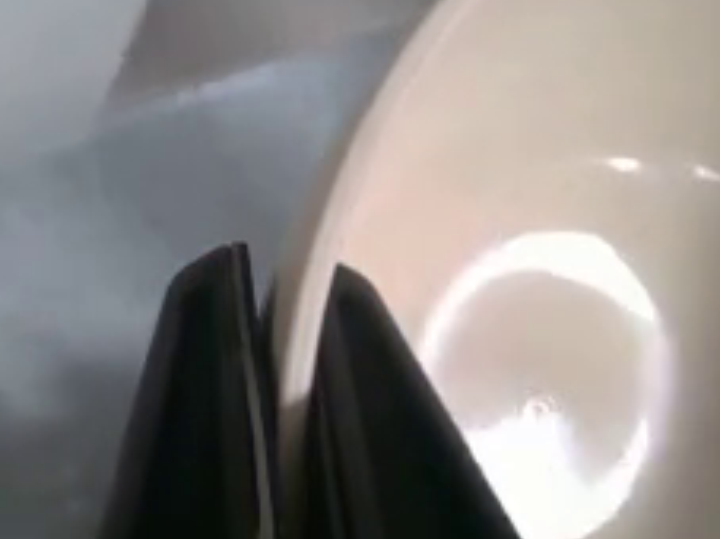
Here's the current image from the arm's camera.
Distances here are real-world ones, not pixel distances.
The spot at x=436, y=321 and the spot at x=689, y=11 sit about 5.5 cm from each other.
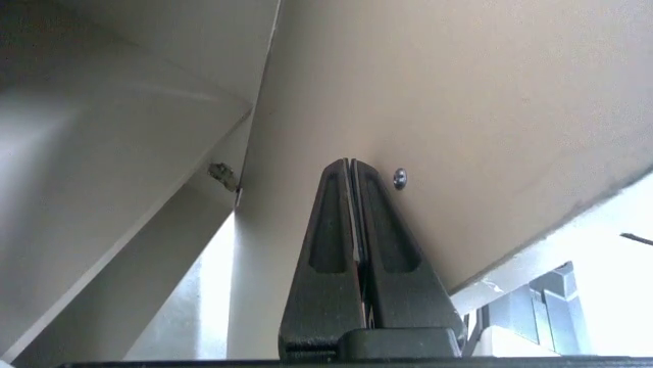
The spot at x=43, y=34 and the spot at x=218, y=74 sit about 23.0 cm from each other.
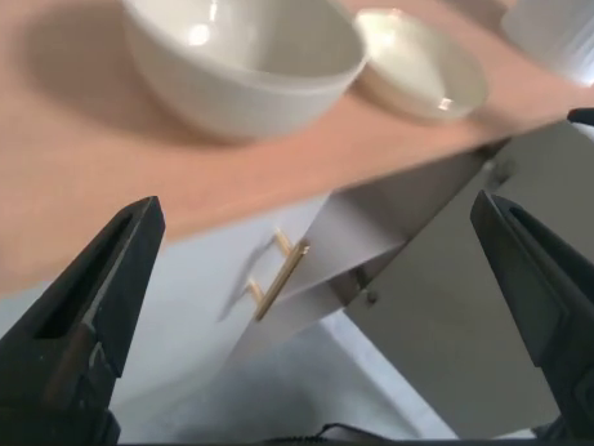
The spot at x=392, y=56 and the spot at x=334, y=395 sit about 80.9 cm from each other.
